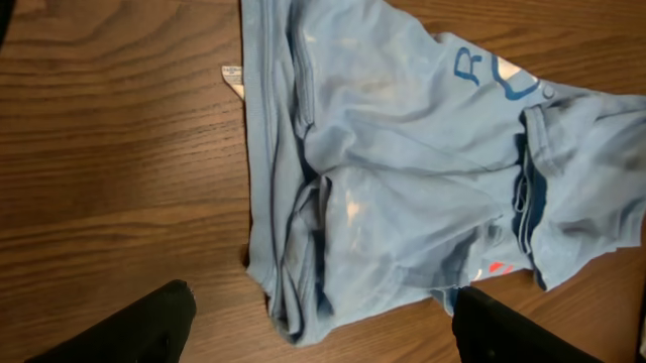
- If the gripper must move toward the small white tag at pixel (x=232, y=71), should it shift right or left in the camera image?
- Left.
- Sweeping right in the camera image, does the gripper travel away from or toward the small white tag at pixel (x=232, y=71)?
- Away from.
